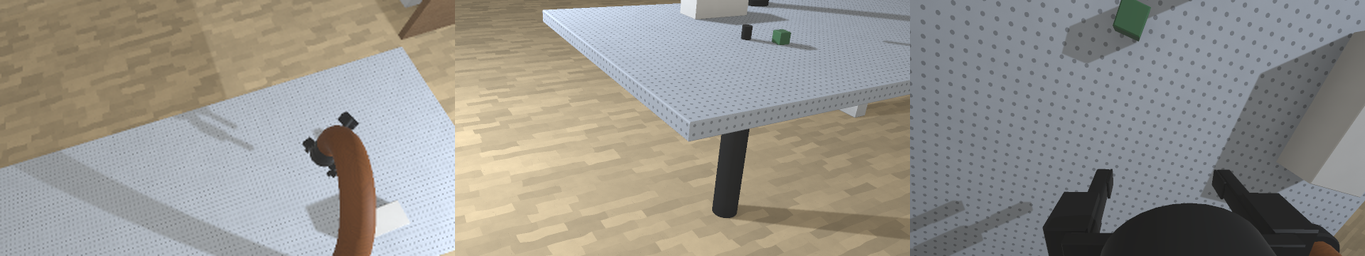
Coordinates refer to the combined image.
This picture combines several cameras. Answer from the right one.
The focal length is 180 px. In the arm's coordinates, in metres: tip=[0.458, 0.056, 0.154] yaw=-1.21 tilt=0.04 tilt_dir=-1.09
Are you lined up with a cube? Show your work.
Cube: pixel (1131, 19)
Spot straight below the gripper: (1151, 135)
Gap right in the picture: about -0.023 m
Gap up in the picture: about 0.123 m
Picture right, in the arm's axes = (cos(yaw), sin(yaw)) = (cos(-1.21), sin(-1.21)) = (0.353, -0.936)
Picture up, in the arm's axes = (-sin(yaw), cos(yaw)) = (0.936, 0.353)
Move = gap right * picture right + gap up * picture up = -0.023 * (0.353, -0.936) + 0.123 * (0.936, 0.353) = (0.107, 0.065) m
Goal = tip + move = (0.458, 0.056) + (0.107, 0.065) = (0.565, 0.121) m
Distance to move = sqrt(0.107^2 + 0.065^2) = 0.125 m
Lined up (within 0.02 m)? 0.125 >= 0.02, so no
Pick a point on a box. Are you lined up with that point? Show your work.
Box: pixel (1334, 128)
Spot straight below the gripper: (1151, 135)
Gap right in the picture: about 0.188 m
Gap up in the picture: about 0.019 m
Picture right, in the arm's axes = (cos(yaw), sin(yaw)) = (cos(-1.21), sin(-1.21)) = (0.353, -0.936)
Picture up, in the arm's axes = (-sin(yaw), cos(yaw)) = (0.936, 0.353)
Move = gap right * picture right + gap up * picture up = 0.188 * (0.353, -0.936) + 0.019 * (0.936, 0.353) = (0.084, -0.169) m
Goal = tip + move = (0.458, 0.056) + (0.084, -0.169) = (0.542, -0.113) m
Distance to move = sqrt(0.084^2 + (-0.169)^2) = 0.189 m
Lined up (within 0.02 m)? 0.189 >= 0.02, so no
